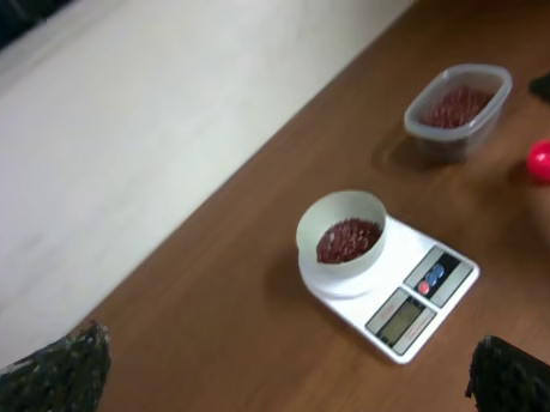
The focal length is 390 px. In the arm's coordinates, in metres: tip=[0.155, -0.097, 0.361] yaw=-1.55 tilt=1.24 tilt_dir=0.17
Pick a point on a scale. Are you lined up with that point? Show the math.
Scale: pixel (396, 301)
Spot straight below the gripper: below the picture
Error right in the picture ≈ -0.016 m
Error up in the picture ≈ 0.211 m
Picture right, in the arm's axes = (cos(yaw), sin(yaw)) = (cos(-1.55), sin(-1.55)) = (0.021, -1.000)
Picture up, in the arm's axes = (-sin(yaw), cos(yaw)) = (1.000, 0.021)
Move = error right · picture right + error up · picture up = -0.016 · (0.021, -1.000) + 0.211 · (1.000, 0.021) = (0.211, 0.020) m
Target = tip + move = (0.155, -0.097) + (0.211, 0.020) = (0.366, -0.077) m
Distance to move = √(0.211² + 0.020²) = 0.212 m
Lined up (within 0.02 m)? 0.212 ≥ 0.02, so no
